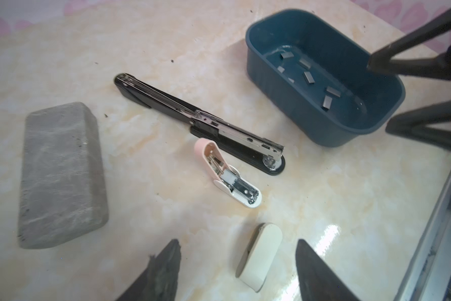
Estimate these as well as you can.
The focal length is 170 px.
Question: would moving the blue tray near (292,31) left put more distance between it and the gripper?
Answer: No

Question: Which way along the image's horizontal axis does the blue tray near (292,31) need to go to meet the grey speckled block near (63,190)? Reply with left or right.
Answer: Left

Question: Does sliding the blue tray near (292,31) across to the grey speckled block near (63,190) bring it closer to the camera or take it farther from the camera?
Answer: Closer

